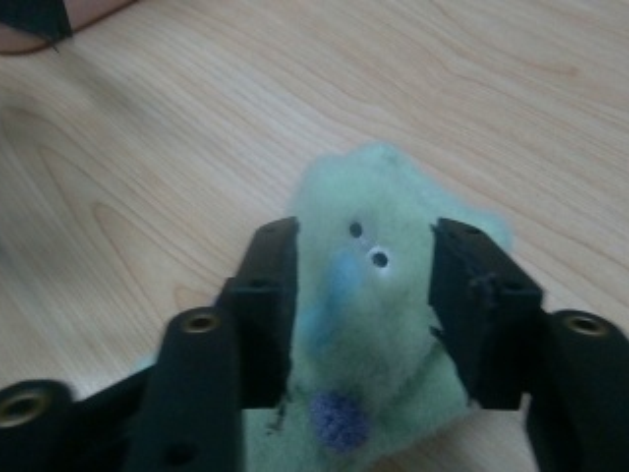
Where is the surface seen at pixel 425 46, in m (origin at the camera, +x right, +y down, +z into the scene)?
(0.063, -0.108, 0.240)

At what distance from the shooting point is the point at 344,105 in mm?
218

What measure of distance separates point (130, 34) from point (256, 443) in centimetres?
24.8

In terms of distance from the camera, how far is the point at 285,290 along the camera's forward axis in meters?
0.078

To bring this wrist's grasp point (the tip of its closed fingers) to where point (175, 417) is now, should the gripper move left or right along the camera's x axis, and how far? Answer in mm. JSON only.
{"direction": "left", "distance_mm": 27}

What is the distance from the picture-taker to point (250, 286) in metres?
0.073

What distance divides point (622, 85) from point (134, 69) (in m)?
0.262

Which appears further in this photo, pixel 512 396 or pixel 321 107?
pixel 321 107

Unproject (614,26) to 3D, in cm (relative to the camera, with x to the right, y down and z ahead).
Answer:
(17.6, -12.3, 24.6)

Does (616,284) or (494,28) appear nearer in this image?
(616,284)

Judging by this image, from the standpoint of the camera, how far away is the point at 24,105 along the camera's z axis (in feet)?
0.731

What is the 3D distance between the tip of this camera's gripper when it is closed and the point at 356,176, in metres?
0.022

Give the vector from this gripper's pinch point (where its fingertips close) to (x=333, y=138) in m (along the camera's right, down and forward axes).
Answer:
(-0.002, -0.053, 0.094)

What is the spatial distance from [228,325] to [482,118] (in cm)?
18.8

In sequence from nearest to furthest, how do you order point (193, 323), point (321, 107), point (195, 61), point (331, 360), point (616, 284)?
point (193, 323) < point (331, 360) < point (616, 284) < point (321, 107) < point (195, 61)

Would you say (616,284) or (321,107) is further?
(321,107)

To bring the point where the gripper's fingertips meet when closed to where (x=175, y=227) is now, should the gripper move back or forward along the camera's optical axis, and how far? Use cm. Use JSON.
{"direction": "forward", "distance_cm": 7.1}

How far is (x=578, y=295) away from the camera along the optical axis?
0.162 m

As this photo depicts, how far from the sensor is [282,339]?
7.5 cm

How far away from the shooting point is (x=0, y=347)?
0.521ft

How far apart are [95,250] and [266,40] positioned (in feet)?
0.493

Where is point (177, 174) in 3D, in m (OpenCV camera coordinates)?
(-0.063, -0.028, 0.198)

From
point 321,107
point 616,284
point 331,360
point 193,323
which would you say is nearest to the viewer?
point 193,323

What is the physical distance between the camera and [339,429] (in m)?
0.087

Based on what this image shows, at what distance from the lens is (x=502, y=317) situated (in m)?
0.069

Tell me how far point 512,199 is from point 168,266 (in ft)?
0.490

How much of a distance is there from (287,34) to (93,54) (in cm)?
11.1
